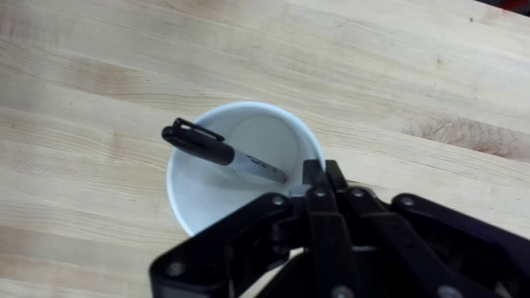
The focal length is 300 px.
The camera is 42cm above the table.
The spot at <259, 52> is 0cm above the table.
